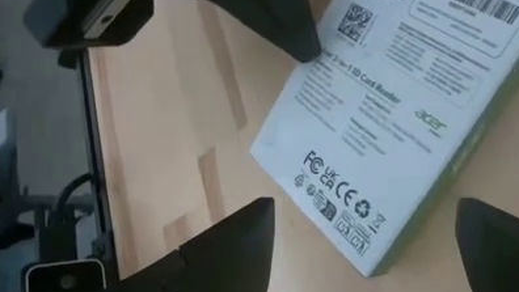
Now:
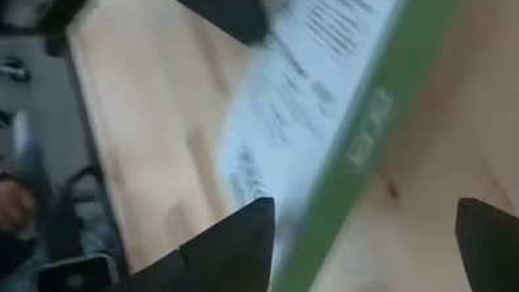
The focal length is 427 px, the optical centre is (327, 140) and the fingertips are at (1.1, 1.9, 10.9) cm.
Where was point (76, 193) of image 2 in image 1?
[73, 199]
